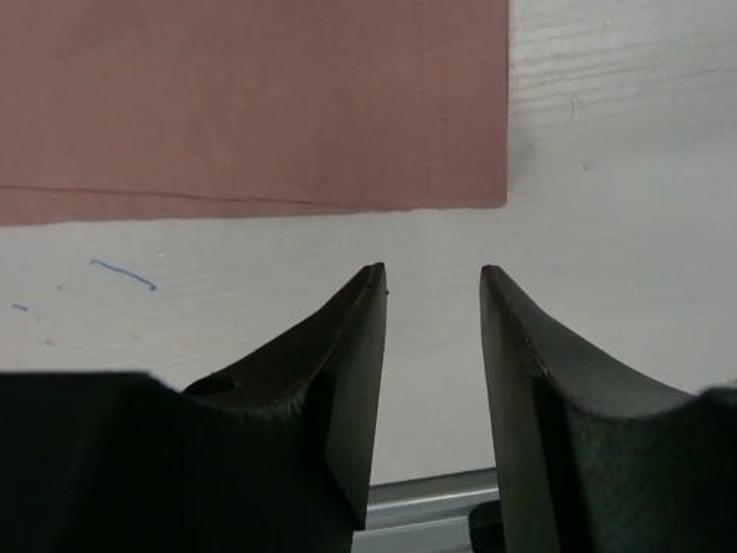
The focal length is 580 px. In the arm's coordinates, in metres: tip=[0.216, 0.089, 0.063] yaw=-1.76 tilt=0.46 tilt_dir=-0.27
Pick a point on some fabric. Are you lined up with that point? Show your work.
Fabric: at (201, 31)
Where the gripper would land: (427, 194)
Gap right in the image ≈ -0.068 m
Gap up in the image ≈ 0.056 m
Image right, in the arm's axes = (cos(yaw), sin(yaw)) = (cos(-1.76), sin(-1.76)) = (-0.188, -0.982)
Image up, in the arm's axes = (-sin(yaw), cos(yaw)) = (0.982, -0.188)
Move = gap right × image right + gap up × image up = -0.068 × (-0.188, -0.982) + 0.056 × (0.982, -0.188) = (0.068, 0.056) m
Target = tip + move = (0.216, 0.089) + (0.068, 0.056) = (0.284, 0.145) m
Distance to move = √(0.068² + 0.056²) = 0.088 m
Lined up (within 0.02 m)? 0.088 ≥ 0.02, so no
